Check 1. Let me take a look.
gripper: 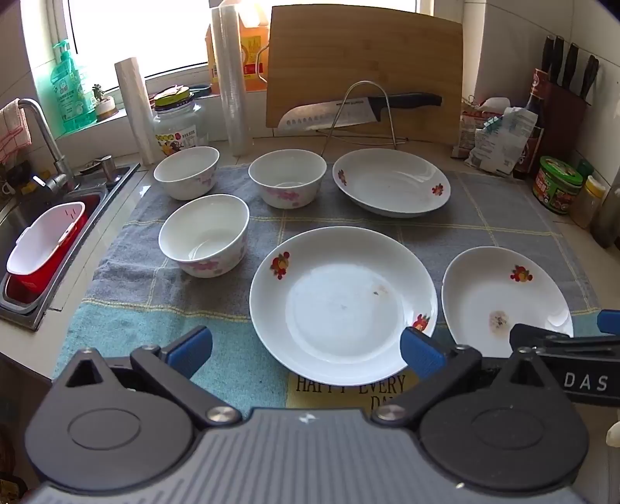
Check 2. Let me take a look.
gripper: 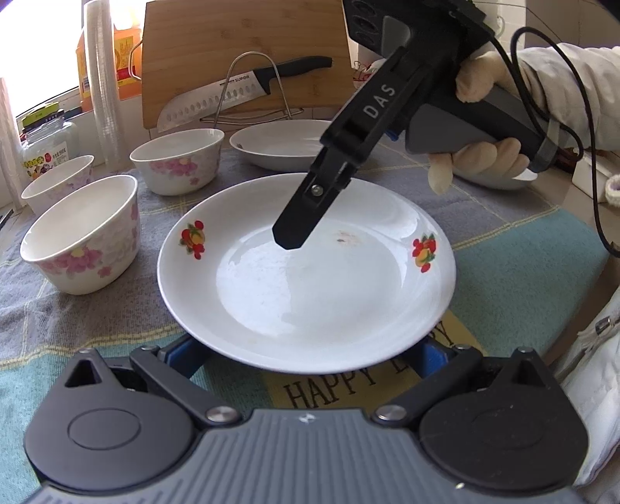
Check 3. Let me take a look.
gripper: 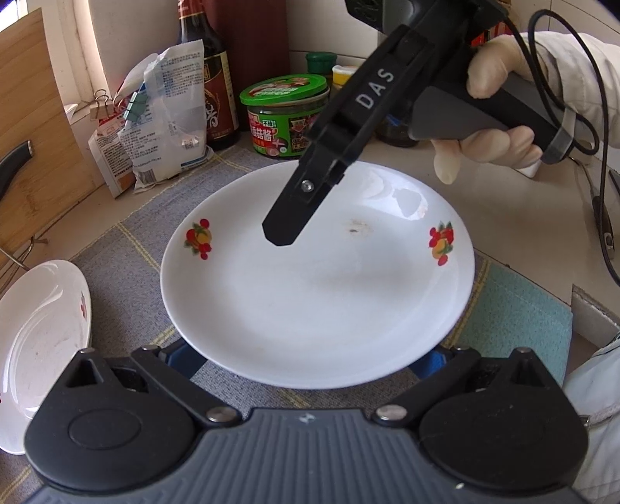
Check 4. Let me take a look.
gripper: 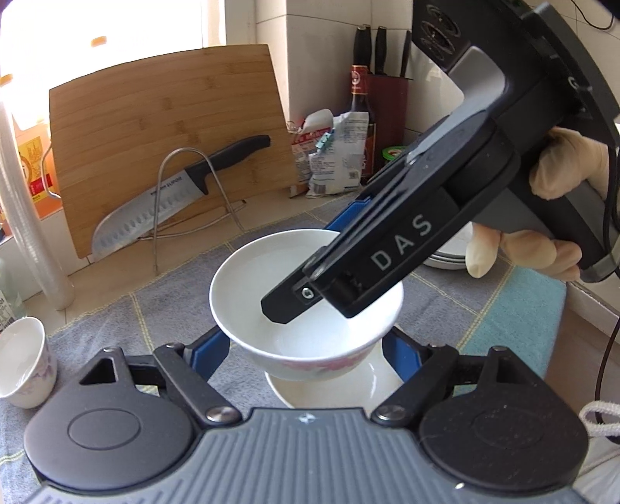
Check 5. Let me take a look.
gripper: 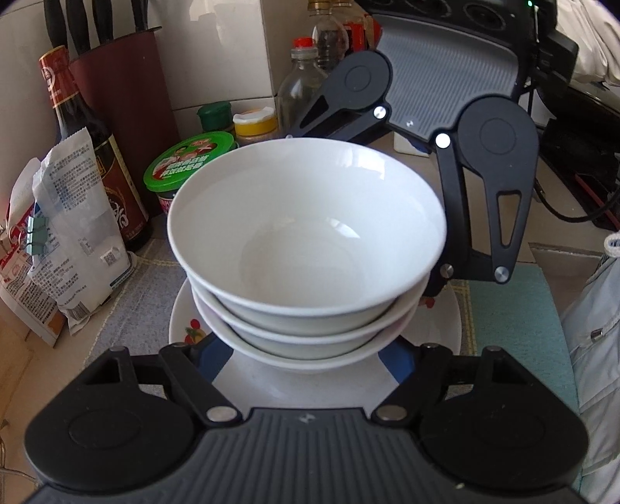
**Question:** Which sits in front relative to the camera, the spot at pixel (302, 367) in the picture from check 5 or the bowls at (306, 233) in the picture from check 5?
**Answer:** The spot at pixel (302, 367) in the picture from check 5

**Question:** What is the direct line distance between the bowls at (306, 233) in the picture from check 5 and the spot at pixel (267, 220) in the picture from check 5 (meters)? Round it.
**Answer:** Roughly 0.02 m

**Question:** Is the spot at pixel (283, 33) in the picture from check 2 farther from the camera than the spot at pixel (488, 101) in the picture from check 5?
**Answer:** Yep

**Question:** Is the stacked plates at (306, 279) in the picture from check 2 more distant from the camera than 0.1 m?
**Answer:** Yep

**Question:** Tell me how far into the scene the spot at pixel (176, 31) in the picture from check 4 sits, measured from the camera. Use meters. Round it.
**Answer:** Roughly 0.42 m

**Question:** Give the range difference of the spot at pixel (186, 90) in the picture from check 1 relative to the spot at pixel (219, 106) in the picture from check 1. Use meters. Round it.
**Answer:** Roughly -0.09 m

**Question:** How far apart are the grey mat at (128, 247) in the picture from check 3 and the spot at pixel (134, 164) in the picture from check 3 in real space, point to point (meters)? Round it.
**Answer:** Roughly 0.11 m

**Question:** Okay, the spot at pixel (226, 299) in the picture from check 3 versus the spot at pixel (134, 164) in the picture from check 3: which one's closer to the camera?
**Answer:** The spot at pixel (226, 299) in the picture from check 3

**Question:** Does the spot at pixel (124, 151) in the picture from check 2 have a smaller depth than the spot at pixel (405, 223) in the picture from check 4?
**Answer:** Nope

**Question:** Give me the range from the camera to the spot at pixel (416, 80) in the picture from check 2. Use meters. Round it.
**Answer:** Roughly 0.11 m

